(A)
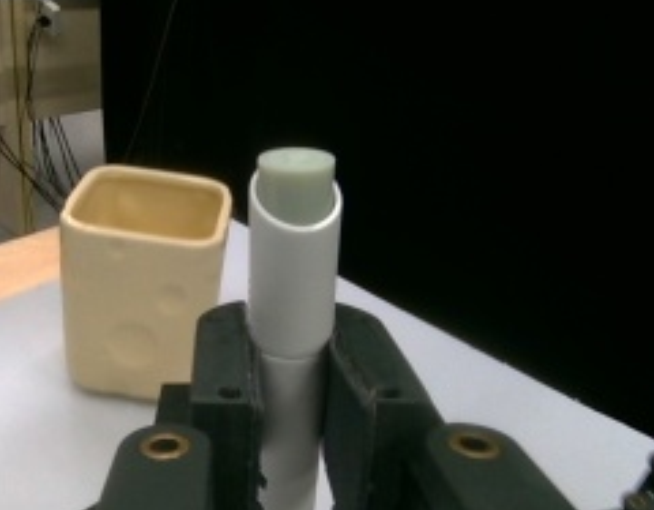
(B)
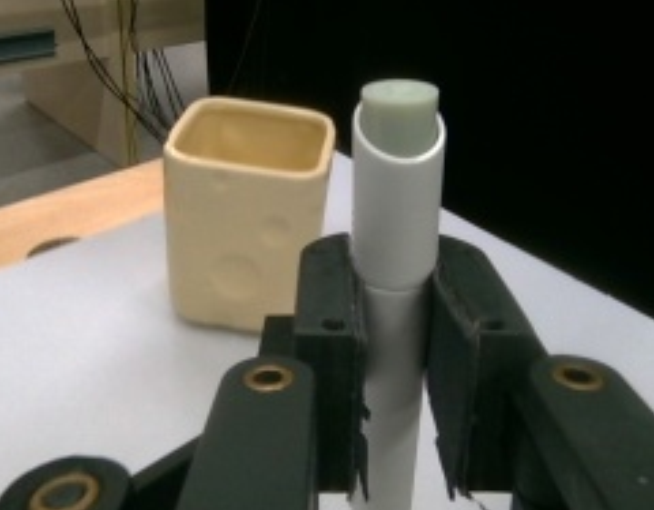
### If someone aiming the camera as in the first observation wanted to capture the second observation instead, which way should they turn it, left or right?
Left.

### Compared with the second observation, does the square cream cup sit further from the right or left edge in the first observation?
Right.

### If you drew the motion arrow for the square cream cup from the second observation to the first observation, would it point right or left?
Left.

